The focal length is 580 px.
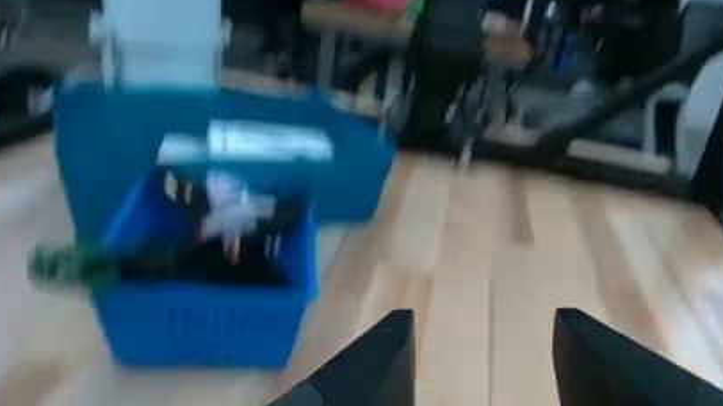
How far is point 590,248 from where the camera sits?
1.756 ft

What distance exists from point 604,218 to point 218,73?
44.7 centimetres

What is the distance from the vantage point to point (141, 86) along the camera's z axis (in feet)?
1.89

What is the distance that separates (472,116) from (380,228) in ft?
0.93

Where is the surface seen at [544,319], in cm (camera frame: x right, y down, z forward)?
(13.5, 8.6, 41.1)

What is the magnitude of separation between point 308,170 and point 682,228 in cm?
43.7

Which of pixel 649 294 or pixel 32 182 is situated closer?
pixel 649 294

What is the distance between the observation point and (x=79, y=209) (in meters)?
0.43

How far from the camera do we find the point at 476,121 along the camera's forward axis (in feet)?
2.45

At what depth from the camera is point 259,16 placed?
442.9 centimetres

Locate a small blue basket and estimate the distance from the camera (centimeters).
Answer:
(205, 273), 32.1 centimeters

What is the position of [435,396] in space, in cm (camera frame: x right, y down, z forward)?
(4.3, 11.2, 32.5)

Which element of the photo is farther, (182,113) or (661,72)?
(661,72)

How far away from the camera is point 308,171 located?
18.70 inches

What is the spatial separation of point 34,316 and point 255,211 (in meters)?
0.14

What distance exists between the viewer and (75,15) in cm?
498.4

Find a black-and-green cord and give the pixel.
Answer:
[75,267]

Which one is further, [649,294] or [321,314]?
[649,294]

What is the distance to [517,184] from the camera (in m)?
0.68
